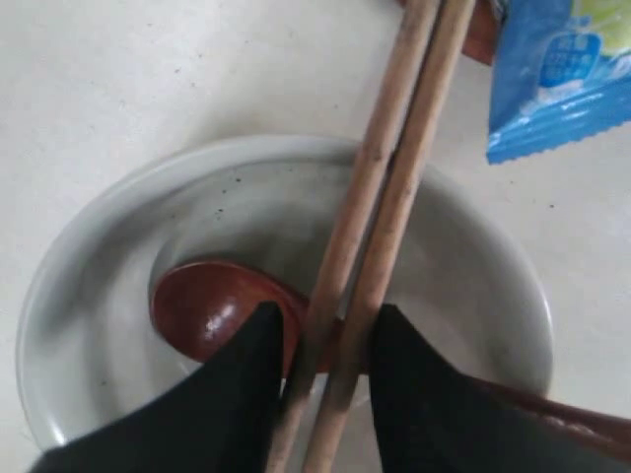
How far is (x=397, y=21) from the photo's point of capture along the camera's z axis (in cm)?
14.3

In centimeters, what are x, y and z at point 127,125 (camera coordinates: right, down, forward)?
(-5.8, -2.8, 15.0)

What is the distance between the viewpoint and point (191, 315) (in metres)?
0.15

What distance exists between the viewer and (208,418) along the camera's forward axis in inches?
2.64

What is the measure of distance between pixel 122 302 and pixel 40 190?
49 millimetres

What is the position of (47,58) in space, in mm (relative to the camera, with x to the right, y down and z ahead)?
(-78, -46, 143)

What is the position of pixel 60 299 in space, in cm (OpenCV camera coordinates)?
(-5.8, 1.9, 11.2)

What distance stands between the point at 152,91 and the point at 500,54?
3.85 inches

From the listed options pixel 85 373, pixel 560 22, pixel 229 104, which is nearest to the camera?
pixel 560 22

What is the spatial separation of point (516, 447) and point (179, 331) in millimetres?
110

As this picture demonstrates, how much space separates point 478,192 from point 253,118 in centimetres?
7.8

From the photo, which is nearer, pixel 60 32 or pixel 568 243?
pixel 60 32

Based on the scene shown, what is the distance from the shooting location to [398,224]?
95mm

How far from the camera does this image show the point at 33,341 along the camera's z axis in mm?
110

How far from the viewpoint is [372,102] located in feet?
0.49

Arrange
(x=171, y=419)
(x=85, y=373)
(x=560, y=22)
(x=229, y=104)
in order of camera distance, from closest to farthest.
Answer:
(x=171, y=419)
(x=560, y=22)
(x=85, y=373)
(x=229, y=104)

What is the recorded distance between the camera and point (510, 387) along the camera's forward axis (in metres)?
0.13

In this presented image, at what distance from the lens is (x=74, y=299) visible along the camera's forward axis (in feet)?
0.38

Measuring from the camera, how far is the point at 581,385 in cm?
19.3

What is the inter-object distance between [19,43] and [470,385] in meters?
0.15

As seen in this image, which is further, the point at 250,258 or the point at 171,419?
the point at 250,258

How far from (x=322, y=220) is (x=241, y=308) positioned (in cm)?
3.8
